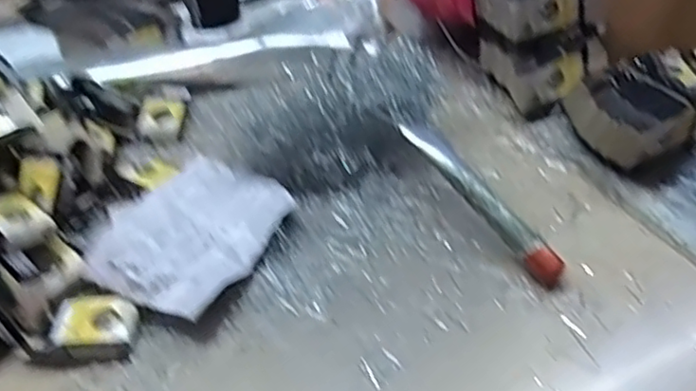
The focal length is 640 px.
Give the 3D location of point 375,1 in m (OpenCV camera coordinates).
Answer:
(0.041, -0.292, 0.956)

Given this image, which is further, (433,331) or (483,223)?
(483,223)

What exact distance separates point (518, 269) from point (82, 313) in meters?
0.381

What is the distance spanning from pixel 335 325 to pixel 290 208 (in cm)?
13.4

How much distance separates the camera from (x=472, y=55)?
31.88 inches

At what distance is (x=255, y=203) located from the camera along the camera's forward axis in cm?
63.4

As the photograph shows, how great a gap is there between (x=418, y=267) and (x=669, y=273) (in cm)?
22.0

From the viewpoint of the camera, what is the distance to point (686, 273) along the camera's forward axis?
560 millimetres

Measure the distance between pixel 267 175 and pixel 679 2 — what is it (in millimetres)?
648

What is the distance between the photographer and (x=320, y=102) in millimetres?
654

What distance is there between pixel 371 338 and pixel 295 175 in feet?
0.688

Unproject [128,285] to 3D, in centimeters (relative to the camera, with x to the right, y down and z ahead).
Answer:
(-19.1, 7.8, 55.4)

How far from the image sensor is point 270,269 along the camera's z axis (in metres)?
0.595

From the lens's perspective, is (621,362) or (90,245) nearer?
(621,362)

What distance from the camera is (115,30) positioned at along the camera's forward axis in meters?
0.895

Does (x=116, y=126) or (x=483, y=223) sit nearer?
(x=483, y=223)

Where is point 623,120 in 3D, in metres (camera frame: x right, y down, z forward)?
(0.273, -0.075, 0.630)

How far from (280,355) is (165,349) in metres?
0.099

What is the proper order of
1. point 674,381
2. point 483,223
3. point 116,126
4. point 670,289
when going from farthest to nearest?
point 116,126, point 483,223, point 670,289, point 674,381

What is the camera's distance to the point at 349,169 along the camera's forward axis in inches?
26.42

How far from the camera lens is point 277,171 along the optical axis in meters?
0.668

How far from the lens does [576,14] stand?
2.426 ft

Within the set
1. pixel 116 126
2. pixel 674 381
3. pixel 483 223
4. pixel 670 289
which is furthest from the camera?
pixel 116 126
